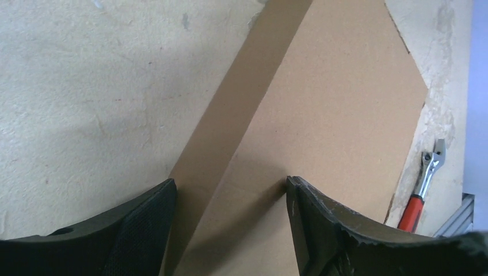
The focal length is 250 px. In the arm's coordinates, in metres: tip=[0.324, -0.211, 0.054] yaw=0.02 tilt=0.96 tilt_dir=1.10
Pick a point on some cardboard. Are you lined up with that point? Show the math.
Cardboard: pixel (327, 130)
Going straight down, the gripper lands at: (234, 180)
Gap right in the picture: about 0.070 m
Gap up in the picture: about 0.031 m
Picture right, in the arm's axes = (cos(yaw), sin(yaw)) = (cos(0.02), sin(0.02)) = (1.000, 0.020)
Picture up, in the arm's axes = (-sin(yaw), cos(yaw)) = (-0.020, 1.000)
Move = gap right * picture right + gap up * picture up = 0.070 * (1.000, 0.020) + 0.031 * (-0.020, 1.000) = (0.069, 0.032) m
Goal = tip + move = (0.324, -0.211) + (0.069, 0.032) = (0.393, -0.179) m
Length of the move = sqrt(0.069^2 + 0.032^2) = 0.076 m
Lined up (within 0.02 m)? 0.076 >= 0.02, so no
